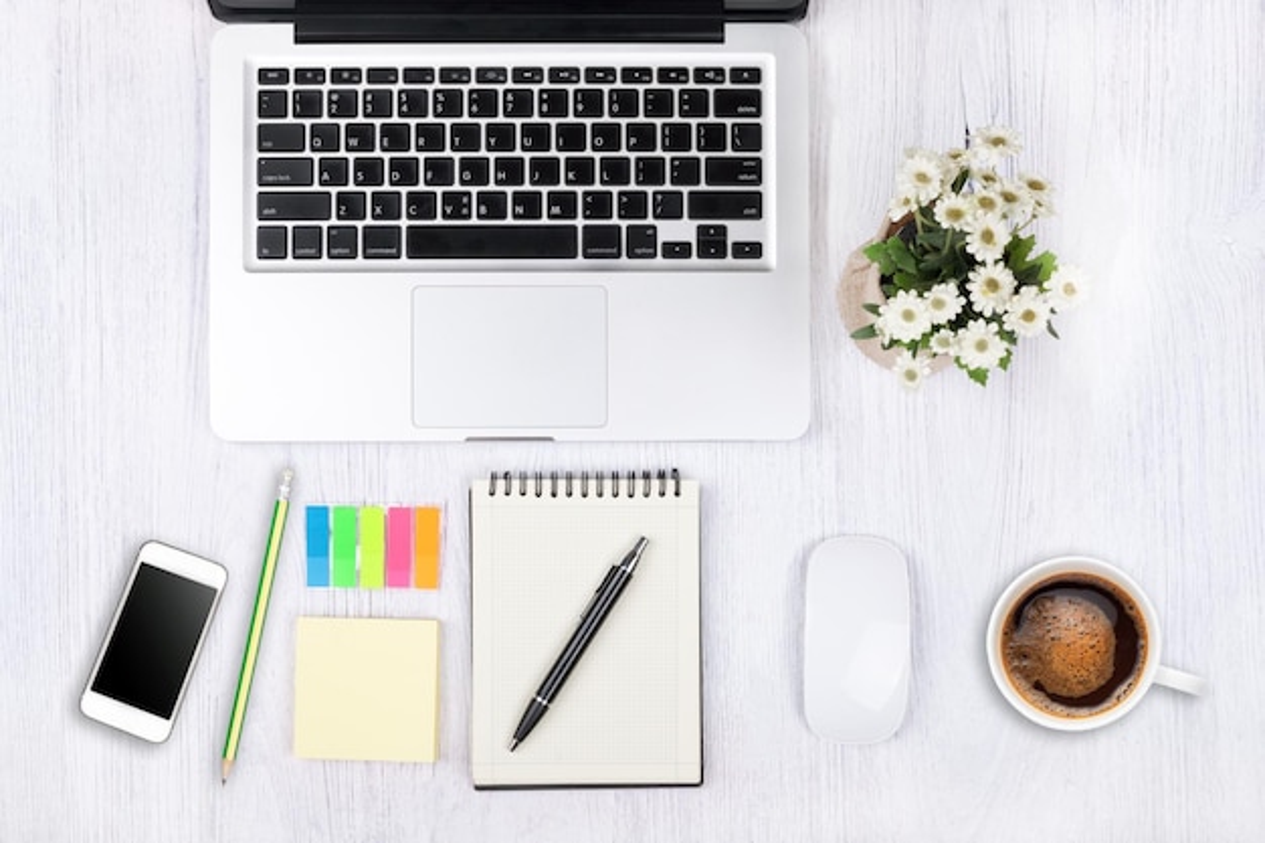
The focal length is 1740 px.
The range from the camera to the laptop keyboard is 0.933 m.
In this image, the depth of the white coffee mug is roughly 0.914 m.
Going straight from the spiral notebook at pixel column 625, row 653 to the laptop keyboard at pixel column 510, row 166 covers 0.271 m.
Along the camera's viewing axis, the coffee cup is 0.925 m out.
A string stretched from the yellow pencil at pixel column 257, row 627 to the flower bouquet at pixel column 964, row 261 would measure 0.424 m.
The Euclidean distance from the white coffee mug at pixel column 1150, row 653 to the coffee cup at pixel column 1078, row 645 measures 0.037 m.
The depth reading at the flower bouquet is 0.856 m.
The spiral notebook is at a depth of 0.947 m.
